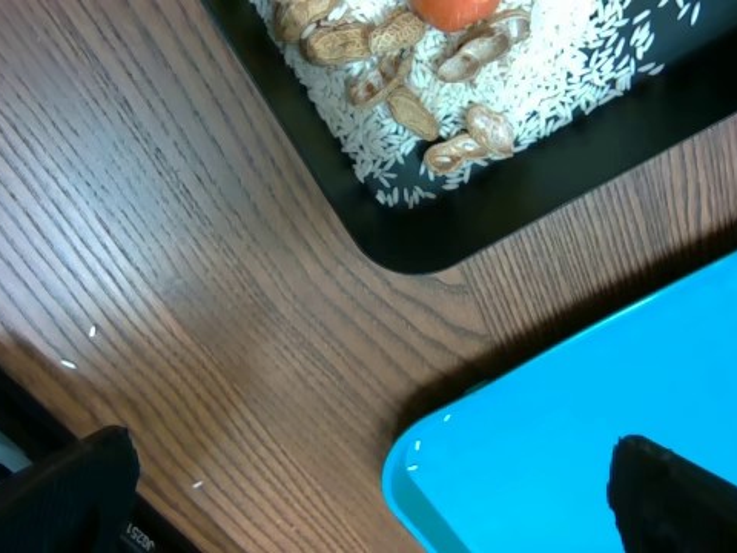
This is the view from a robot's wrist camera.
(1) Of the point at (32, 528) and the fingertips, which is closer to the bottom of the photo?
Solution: the point at (32, 528)
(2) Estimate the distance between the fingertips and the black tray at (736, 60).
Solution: 18.3 centimetres
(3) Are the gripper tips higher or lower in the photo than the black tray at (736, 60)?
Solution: lower
